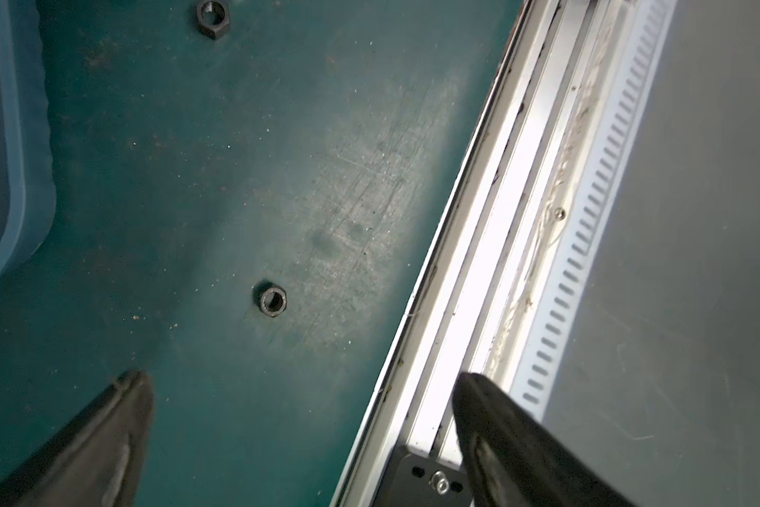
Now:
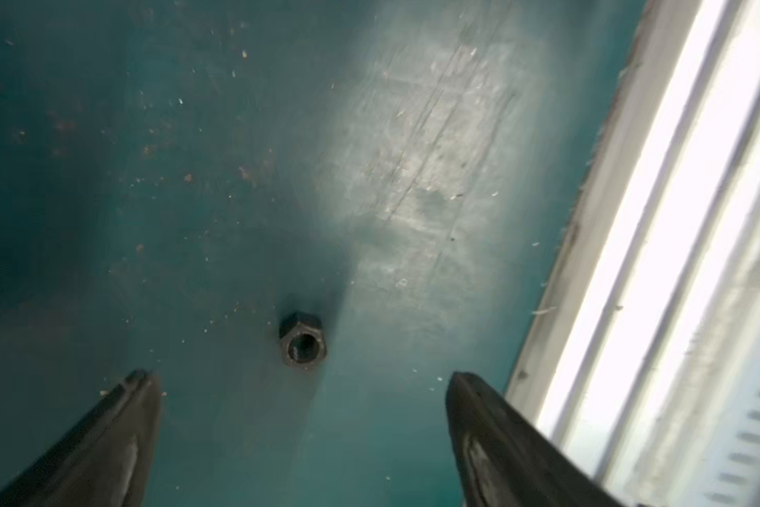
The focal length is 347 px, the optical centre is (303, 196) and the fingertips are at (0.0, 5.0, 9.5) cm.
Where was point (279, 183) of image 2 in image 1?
[274, 202]
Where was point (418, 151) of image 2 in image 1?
[351, 199]
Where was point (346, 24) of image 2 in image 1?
[322, 127]
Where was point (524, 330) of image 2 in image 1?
[400, 324]
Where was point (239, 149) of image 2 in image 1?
[255, 179]
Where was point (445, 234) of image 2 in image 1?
[360, 250]
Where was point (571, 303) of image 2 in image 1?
[426, 310]
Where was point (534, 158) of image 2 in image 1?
[410, 216]
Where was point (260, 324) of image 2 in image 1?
[247, 286]
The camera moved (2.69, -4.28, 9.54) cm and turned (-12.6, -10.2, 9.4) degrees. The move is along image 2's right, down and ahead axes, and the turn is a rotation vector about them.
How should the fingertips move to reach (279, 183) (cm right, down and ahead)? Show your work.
Same point in image 1: (274, 202)
Lens distortion: small
Corrected for the turn = (274, 202) rotated by (12.6, 10.2, -9.4) degrees = (331, 124)
Disparity in y = 124 - 183 = -59 px
Pixels from centre = 124 - 196 = -72 px
Depth = (focal length · move down - pixels from centre · move ahead) / disparity = (347 · (-4.28) - (-72) · 9.54) / (-59) = (-1485.16 - (-686.88)) / (-59) = -798.28 / (-59) = 13.5 cm
Right of the camera = (x - centre x) · depth / focal length = (279 - 303) · 13.5 / 347 = -0.9 cm
Down from the camera = (y - centre y) · depth / focal length = (183 - 196) · 13.5 / 347 = -0.5 cm
Offset = (right, down, depth) - fingertips = (-0.9, -0.5, 13.5) - (0.0, 5.0, 9.5) = (-0.9, -5.5, 4.0) cm
Between the fingers? no
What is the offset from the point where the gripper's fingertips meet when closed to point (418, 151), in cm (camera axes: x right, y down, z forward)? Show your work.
Same point in image 1: (351, 199)
Lens distortion: small
Corrected for the turn = (351, 199) rotated by (12.6, 10.2, -9.4) degrees = (412, 106)
Disparity in y = 106 - 151 = -45 px
Pixels from centre = 106 - 196 = -90 px
Depth = (focal length · move down - pixels from centre · move ahead) / disparity = (347 · (-4.28) - (-90) · 9.54) / (-45) = (-1485.16 - (-858.6)) / (-45) = -626.56 / (-45) = 13.9 cm
Right of the camera = (x - centre x) · depth / focal length = (418 - 303) · 13.9 / 347 = 4.6 cm
Down from the camera = (y - centre y) · depth / focal length = (151 - 196) · 13.9 / 347 = -1.8 cm
Offset = (right, down, depth) - fingertips = (4.6, -1.8, 13.9) - (0.0, 5.0, 9.5) = (4.6, -6.8, 4.4) cm
Between the fingers? no
